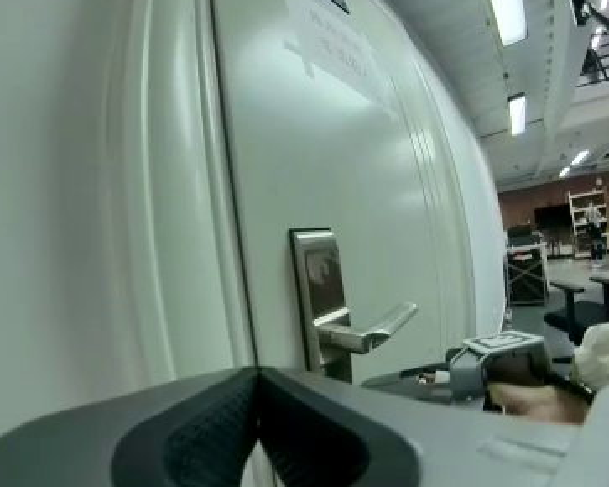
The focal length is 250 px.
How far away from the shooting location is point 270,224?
0.825ft

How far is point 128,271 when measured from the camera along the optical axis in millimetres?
140

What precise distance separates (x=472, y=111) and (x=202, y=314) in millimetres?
3458

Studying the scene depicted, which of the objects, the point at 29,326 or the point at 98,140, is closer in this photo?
the point at 29,326

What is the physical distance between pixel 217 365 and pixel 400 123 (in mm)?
647

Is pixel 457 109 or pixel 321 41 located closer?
pixel 321 41

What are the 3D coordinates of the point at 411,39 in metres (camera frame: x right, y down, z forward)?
(0.637, -1.122, 1.184)

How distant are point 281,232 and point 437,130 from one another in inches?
36.36

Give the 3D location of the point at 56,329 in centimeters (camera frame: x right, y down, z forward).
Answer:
(-15.6, 5.6, 11.0)

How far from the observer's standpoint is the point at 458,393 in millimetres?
229

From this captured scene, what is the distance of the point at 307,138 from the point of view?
31.6 centimetres

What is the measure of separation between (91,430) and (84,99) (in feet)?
0.716

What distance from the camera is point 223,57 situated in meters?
0.237

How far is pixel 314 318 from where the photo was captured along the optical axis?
10.34 inches

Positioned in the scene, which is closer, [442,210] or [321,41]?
[321,41]

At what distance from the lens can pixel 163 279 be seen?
15.6 cm

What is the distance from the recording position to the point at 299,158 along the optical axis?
29.8 centimetres

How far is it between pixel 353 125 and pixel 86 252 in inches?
16.39

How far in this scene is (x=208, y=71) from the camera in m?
0.221

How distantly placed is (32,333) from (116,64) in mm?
216

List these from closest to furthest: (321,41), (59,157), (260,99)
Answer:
(59,157) < (260,99) < (321,41)

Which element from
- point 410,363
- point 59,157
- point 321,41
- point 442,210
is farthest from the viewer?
point 442,210

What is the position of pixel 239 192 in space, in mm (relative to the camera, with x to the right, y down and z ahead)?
(-60, -49, 229)
